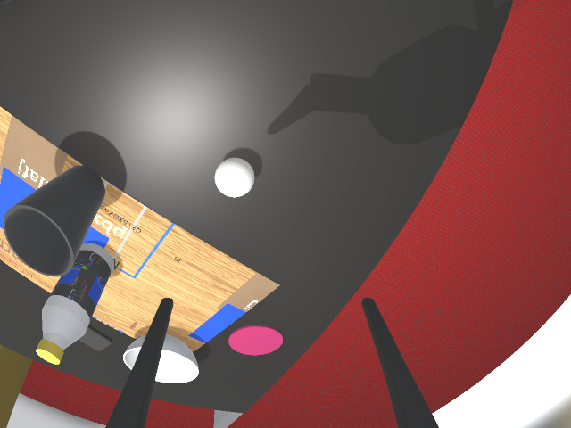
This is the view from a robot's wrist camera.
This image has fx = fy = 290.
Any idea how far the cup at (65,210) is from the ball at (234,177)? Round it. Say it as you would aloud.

Six inches.

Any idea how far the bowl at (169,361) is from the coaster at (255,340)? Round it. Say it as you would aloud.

Seven inches.

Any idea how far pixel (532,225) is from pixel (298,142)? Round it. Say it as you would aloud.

Eighty-three inches.

